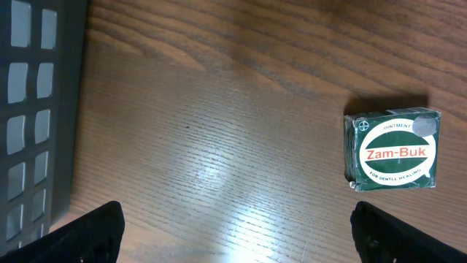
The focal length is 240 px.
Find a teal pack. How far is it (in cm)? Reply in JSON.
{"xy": [391, 137], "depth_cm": 18.3}
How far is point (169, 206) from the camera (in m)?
0.246
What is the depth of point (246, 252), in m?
0.249
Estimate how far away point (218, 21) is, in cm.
20.0
